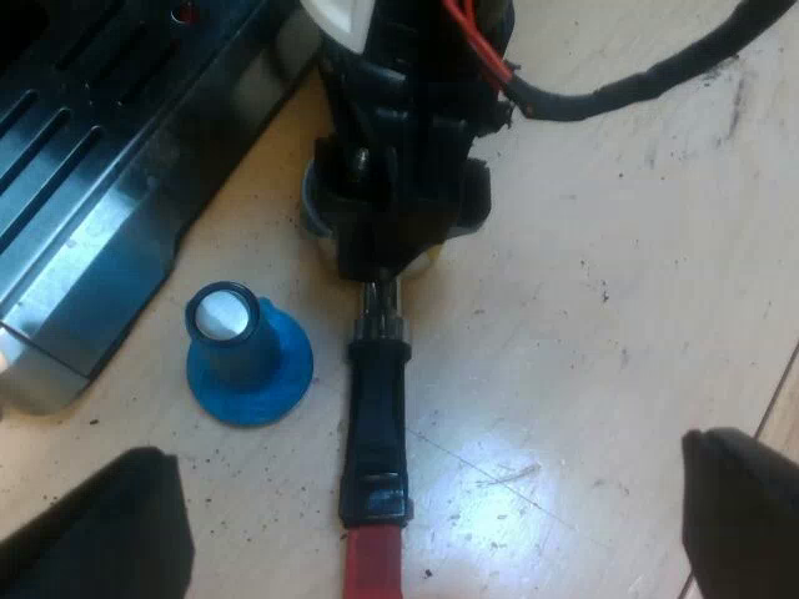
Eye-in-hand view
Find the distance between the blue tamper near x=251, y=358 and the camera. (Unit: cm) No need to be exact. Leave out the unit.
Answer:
26
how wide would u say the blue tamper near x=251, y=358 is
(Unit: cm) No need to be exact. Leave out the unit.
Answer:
5
